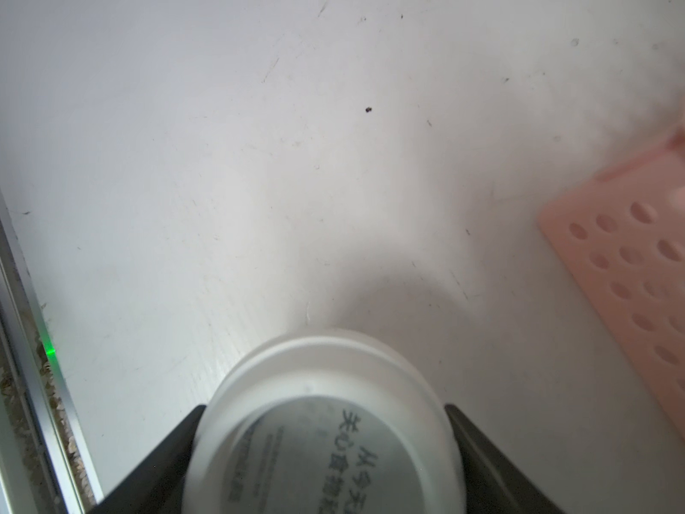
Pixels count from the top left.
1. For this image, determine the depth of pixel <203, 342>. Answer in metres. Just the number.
0.147
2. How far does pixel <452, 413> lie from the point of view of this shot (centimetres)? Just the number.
9.2
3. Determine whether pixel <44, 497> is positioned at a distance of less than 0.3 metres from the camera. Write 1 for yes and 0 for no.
1
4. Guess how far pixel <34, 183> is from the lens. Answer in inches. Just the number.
6.2
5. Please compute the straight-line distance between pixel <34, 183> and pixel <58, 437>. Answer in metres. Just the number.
0.134
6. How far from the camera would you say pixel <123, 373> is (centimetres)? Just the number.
14.4
